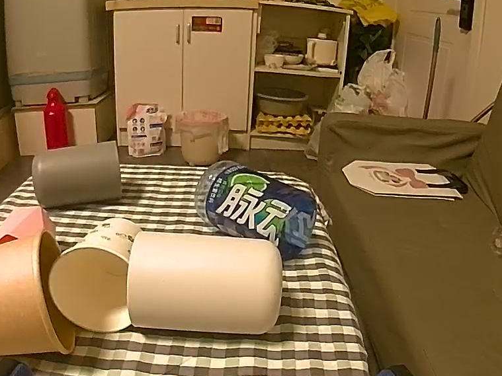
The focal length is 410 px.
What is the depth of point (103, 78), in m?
1.946
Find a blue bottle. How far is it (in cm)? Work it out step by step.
Position in the image: (240, 200)
Edges: (199, 183), (311, 232)
Size in pixels = √((311 − 199)² + (232 − 183)²) = 122 px
Physical size ≈ 11.8 cm
Depth = focal length × physical size ÷ size in pixels = 410 × 11.8 ÷ 122 = 39.7 cm
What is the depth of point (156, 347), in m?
0.282
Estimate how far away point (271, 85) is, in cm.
204.3
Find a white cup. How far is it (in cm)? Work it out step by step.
Position in the image: (90, 275)
Edges: (52, 268), (127, 276)
Size in pixels = √((127 − 52)² + (276 − 268)²) = 75 px
Physical size ≈ 5.2 cm
Depth = focal length × physical size ÷ size in pixels = 410 × 5.2 ÷ 75 = 28.4 cm
